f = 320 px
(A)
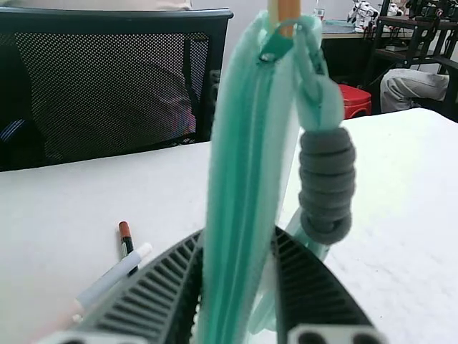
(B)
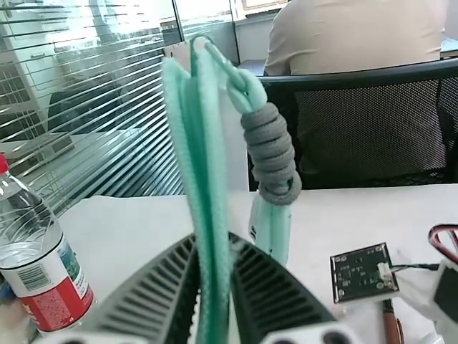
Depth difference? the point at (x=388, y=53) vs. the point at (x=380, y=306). Approx. 0.362 m
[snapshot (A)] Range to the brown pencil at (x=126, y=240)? Approx. 0.345 m
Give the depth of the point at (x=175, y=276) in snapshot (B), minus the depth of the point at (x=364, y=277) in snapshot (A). -0.233 m
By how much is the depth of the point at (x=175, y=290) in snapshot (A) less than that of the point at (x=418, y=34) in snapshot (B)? 0.582 m
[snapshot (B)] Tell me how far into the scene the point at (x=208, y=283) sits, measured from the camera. Approx. 0.109 m
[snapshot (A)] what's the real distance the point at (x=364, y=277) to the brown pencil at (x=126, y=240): Approx. 0.251 m
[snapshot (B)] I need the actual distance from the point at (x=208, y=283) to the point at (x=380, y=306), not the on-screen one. Approx. 0.302 m
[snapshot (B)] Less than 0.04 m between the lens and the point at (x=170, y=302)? Nope
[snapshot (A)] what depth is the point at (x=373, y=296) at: Approx. 0.320 m
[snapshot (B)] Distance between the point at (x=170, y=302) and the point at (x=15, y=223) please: Approx. 0.245 m
